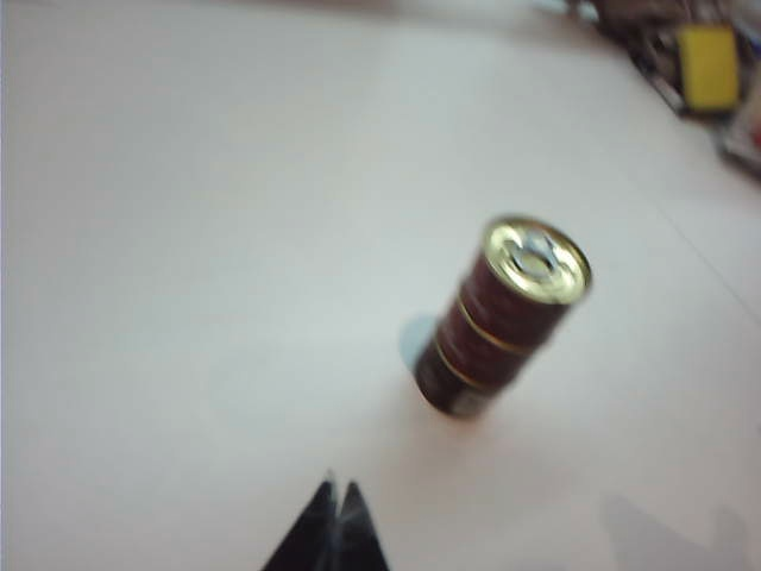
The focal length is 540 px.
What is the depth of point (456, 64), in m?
0.605
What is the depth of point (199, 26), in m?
0.479
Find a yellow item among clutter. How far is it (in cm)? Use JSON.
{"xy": [706, 46], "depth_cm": 72.4}
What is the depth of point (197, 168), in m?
0.370
